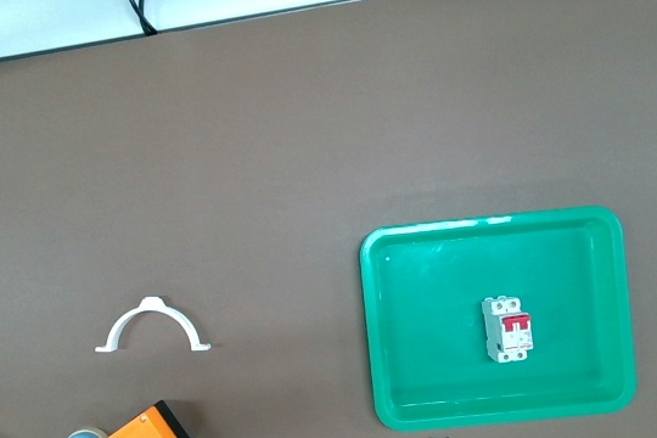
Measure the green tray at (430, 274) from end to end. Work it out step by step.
Actual size ≈ 33.0 cm
Edge pixels: (368, 331), (628, 306)
Size in the image = sqrt((628 - 368)^2 + (331 - 306)^2) = 261 px
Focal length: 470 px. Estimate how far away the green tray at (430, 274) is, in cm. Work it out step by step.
Depth = focal length * actual size / size in the image = 470 * 33.0 / 261 = 59.4 cm
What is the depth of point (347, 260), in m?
0.629
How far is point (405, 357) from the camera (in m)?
0.629
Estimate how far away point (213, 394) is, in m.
0.639
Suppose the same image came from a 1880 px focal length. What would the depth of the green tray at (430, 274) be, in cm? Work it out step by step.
Depth = focal length * actual size / size in the image = 1880 * 33.0 / 261 = 237.7 cm
